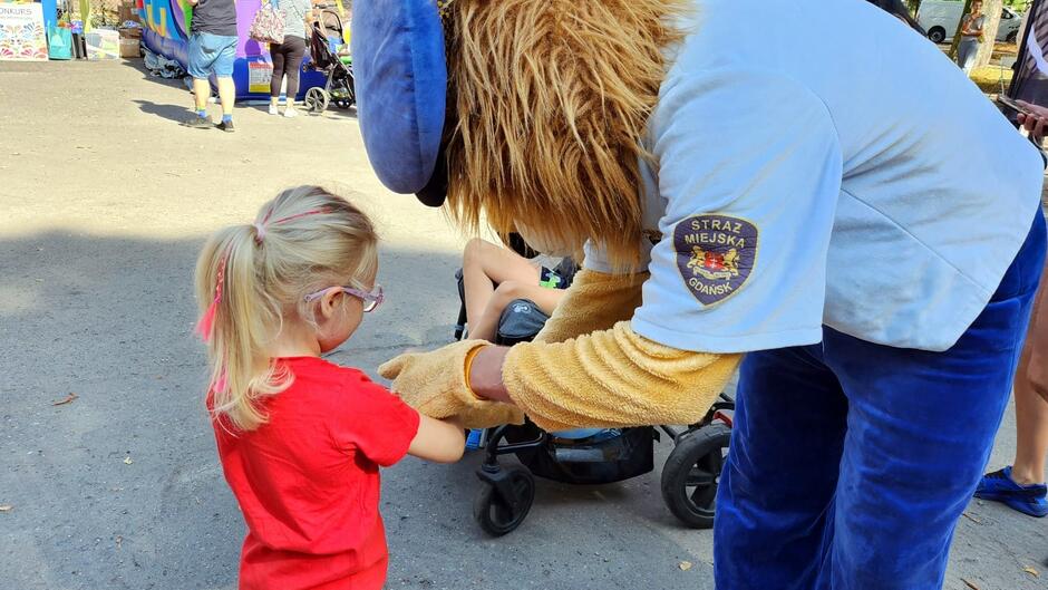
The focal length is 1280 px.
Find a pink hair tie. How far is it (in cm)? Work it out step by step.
Location: (214, 303)
Edges: (203, 339), (227, 250)
Span in the image = sqrt((227 - 203)^2 + (339 - 250)^2) = 92 px
Physical span ≈ 12.2 cm
Depth = focal length * physical span / span in the image = 1280 * 12.2 / 92 = 169.7 cm
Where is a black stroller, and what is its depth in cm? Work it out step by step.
Location: (591, 446)
Edges: (486, 431), (716, 482)
Span in the image = sqrt((716 - 486)^2 + (482 - 431)^2) = 236 px
Physical span ≈ 47.0 cm
Depth = focal length * physical span / span in the image = 1280 * 47.0 / 236 = 254.9 cm
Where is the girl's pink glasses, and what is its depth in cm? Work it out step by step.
Location: (358, 293)
Edges: (306, 296), (385, 298)
Span in the image = sqrt((385 - 306)^2 + (298 - 296)^2) = 79 px
Physical span ≈ 10.8 cm
Depth = focal length * physical span / span in the image = 1280 * 10.8 / 79 = 175.0 cm
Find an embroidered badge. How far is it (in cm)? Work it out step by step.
Location: (715, 254)
Edges: (709, 305), (719, 215)
Span in the image = sqrt((719 - 709)^2 + (305 - 215)^2) = 91 px
Physical span ≈ 9.7 cm
Depth = focal length * physical span / span in the image = 1280 * 9.7 / 91 = 136.4 cm
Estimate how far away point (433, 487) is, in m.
2.669
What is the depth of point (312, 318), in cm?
169.2
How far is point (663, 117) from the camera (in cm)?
141.9
